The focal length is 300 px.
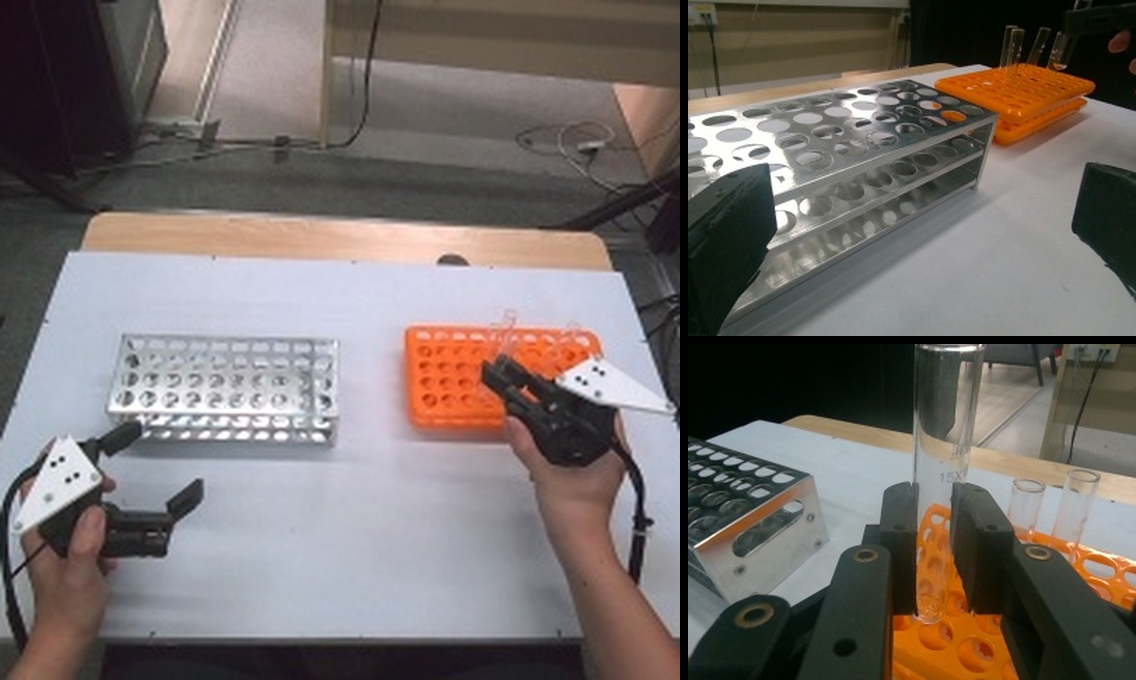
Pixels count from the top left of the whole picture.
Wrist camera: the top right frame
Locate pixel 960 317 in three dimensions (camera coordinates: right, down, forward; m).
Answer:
(0.027, 0.084, 0.172)

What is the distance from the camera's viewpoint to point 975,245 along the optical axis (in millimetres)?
222

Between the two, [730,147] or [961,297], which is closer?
[730,147]

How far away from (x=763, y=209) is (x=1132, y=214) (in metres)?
0.093

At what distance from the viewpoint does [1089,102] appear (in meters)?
0.553

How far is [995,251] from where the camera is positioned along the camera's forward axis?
219 mm

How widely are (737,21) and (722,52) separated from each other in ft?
0.503

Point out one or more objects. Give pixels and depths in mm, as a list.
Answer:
- metal rack (805, 161): 153 mm

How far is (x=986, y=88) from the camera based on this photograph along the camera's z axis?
39.3 cm

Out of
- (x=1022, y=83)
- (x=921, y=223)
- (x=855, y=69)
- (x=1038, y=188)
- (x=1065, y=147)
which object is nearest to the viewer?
(x=921, y=223)

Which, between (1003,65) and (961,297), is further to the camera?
(1003,65)

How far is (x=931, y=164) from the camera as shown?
0.703ft

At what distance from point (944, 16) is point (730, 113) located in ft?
4.829

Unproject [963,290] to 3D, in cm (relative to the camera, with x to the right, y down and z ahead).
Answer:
(3.1, 7.5, 18.7)

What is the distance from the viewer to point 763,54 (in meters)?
1.429

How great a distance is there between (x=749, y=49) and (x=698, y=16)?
9.51 inches

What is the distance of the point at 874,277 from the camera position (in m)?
0.185

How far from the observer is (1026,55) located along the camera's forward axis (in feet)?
4.152
